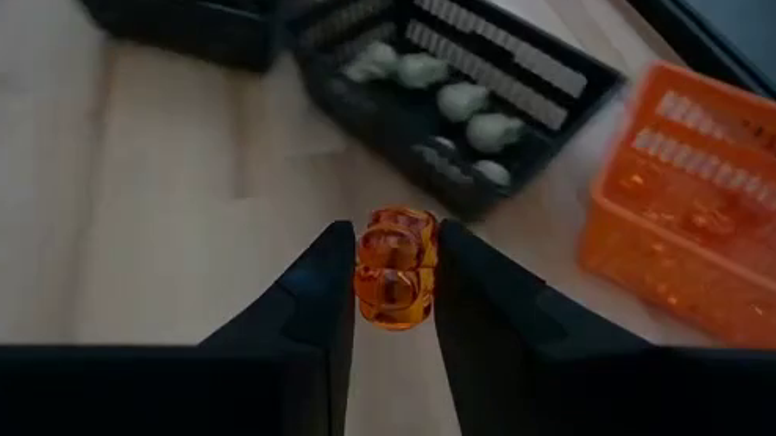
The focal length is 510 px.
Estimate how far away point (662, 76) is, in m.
0.267
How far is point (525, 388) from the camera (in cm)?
6.1
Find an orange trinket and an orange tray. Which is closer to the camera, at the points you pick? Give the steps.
Orange trinket: pixel (396, 268), depth ≈ 9.0 cm
Orange tray: pixel (734, 225), depth ≈ 26.7 cm
Depths: 9.0 < 26.7
Closer: orange trinket
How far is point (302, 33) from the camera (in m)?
0.285
